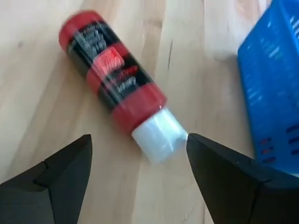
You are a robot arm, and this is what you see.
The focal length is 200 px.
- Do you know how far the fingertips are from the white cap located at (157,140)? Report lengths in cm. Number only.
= 0.8
